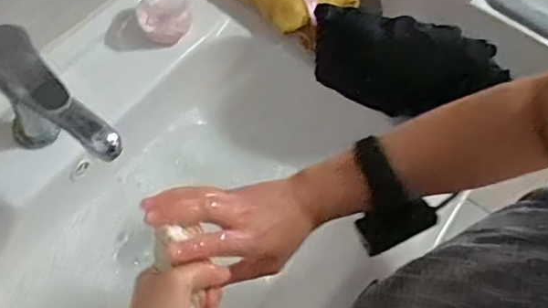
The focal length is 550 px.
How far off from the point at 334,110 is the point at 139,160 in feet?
0.84

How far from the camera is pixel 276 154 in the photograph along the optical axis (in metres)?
0.73

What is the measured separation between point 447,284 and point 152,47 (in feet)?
1.61

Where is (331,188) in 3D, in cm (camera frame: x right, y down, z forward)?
(4.9, 3.0, 49.5)

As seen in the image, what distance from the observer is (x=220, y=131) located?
0.72 meters

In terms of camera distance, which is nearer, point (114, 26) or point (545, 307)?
point (545, 307)

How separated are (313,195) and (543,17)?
41.32 inches

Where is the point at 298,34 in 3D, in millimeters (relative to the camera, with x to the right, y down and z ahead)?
(30, -150, 690)

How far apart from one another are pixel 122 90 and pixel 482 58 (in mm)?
424

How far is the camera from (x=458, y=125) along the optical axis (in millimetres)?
470

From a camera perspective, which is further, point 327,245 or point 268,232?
point 327,245

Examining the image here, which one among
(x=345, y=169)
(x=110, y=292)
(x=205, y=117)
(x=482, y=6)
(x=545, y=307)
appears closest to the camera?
(x=545, y=307)

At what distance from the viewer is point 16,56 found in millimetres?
460

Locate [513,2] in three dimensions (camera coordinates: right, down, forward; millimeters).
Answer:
(542, -348, 1320)

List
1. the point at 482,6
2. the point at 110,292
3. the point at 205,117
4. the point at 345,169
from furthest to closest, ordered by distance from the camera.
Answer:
the point at 482,6, the point at 205,117, the point at 110,292, the point at 345,169

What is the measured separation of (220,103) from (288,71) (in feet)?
0.32

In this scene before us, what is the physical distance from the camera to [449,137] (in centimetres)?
47.6

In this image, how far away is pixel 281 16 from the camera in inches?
27.08

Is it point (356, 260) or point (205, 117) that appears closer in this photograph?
point (356, 260)

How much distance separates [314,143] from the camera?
722mm

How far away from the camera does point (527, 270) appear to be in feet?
0.86

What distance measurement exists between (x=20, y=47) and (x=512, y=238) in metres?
0.41

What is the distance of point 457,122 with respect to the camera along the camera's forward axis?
0.47m
